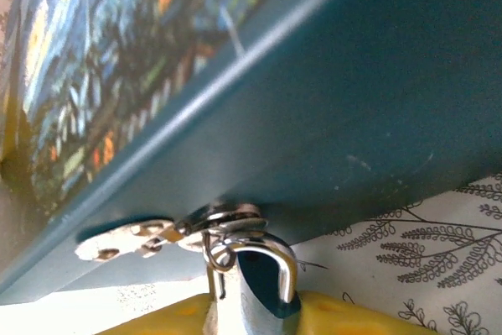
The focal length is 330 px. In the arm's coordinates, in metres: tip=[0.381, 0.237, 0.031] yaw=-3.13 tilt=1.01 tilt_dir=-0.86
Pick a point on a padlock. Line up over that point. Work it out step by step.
Padlock: pixel (266, 312)
Spot straight below the gripper: (256, 306)
Error right in the image ≈ 0.009 m
Error up in the image ≈ 0.000 m
Image right, in the arm's axes = (cos(yaw), sin(yaw)) = (cos(-3.13), sin(-3.13)) = (-1.000, -0.012)
Image up, in the arm's axes = (-sin(yaw), cos(yaw)) = (0.012, -1.000)
Move = error right × image right + error up × image up = 0.009 × (-1.000, -0.012) + 0.000 × (0.012, -1.000) = (-0.009, 0.000) m
Target = tip + move = (0.381, 0.237) + (-0.009, 0.000) = (0.372, 0.237) m
Length of the move = √((-0.009)² + 0.000²) = 0.009 m
Lined up before moving (within 0.02 m)? 0.009 < 0.02, so yes
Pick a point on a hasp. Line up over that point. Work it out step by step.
Hasp: pixel (141, 236)
Spot straight below the gripper: (256, 306)
Error right in the image ≈ 0.013 m (measured parallel to the ground, though from here the point appears left of the landing spot)
Error up in the image ≈ 0.017 m
Image right, in the arm's axes = (cos(yaw), sin(yaw)) = (cos(-3.13), sin(-3.13)) = (-1.000, -0.012)
Image up, in the arm's axes = (-sin(yaw), cos(yaw)) = (0.012, -1.000)
Move = error right × image right + error up × image up = 0.013 × (-1.000, -0.012) + 0.017 × (0.012, -1.000) = (-0.013, -0.017) m
Target = tip + move = (0.381, 0.237) + (-0.013, -0.017) = (0.368, 0.220) m
Length of the move = √((-0.013)² + (-0.017)²) = 0.021 m
Lined up before moving (within 0.02 m)? 0.021 ≥ 0.02, so no
